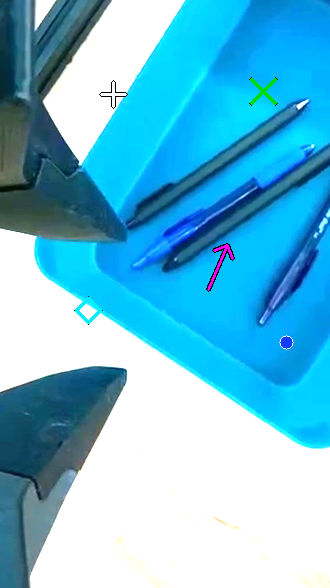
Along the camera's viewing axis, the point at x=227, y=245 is 253 millimeters out.
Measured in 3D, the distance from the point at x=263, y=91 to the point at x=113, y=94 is 104 millimeters.
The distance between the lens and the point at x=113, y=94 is 259 millimeters.
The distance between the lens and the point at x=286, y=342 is 250 millimeters.
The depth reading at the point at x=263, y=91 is 246 millimeters.
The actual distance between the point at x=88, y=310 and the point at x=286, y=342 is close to 136 millimeters.
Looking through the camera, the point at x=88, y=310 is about 263 millimeters away.
